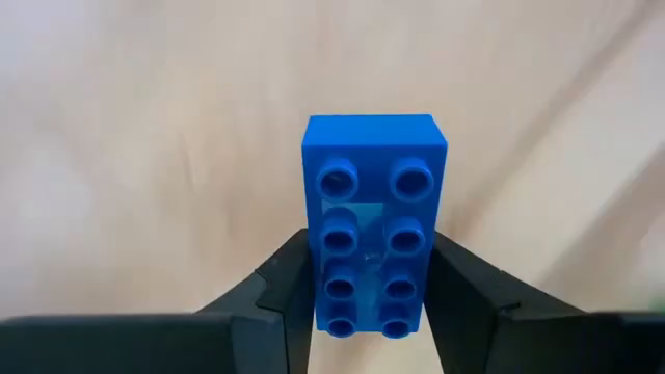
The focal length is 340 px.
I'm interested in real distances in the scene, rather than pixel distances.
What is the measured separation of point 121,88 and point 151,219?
6.1cm

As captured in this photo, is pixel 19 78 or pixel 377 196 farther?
pixel 19 78

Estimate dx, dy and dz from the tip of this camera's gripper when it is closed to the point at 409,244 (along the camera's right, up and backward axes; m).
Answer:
(0.008, 0.006, 0.028)

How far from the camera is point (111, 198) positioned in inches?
6.10

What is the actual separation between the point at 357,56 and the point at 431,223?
3.63 inches

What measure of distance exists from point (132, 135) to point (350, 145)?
125 millimetres

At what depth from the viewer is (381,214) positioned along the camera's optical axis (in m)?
0.080

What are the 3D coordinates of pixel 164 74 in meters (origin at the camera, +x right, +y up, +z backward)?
(-0.076, 0.052, -0.149)

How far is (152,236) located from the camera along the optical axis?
0.511 ft

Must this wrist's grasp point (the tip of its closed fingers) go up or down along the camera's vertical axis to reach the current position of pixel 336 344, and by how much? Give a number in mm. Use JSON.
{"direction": "down", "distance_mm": 53}

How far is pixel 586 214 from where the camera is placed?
14.5cm

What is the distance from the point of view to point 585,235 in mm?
146

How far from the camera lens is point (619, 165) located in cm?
14.3

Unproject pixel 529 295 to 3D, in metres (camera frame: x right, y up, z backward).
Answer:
(0.037, -0.020, -0.064)

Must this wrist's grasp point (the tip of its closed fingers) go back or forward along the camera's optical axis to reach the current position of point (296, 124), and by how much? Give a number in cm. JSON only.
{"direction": "forward", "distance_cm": 3.8}

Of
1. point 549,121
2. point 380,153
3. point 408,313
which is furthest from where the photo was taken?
point 549,121

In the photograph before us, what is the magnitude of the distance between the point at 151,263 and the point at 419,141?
0.142m

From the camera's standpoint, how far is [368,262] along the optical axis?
8.8 centimetres

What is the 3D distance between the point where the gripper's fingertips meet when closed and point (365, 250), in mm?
24

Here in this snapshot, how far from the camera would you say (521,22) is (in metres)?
0.140

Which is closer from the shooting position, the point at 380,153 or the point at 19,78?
the point at 380,153

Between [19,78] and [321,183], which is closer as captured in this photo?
[321,183]

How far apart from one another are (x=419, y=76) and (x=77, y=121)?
15.5cm

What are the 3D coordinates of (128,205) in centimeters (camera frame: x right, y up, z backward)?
(-9.6, -0.7, -15.5)

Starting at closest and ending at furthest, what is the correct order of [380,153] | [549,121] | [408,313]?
[380,153] → [408,313] → [549,121]

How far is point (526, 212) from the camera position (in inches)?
5.77

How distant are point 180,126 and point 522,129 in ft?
0.492
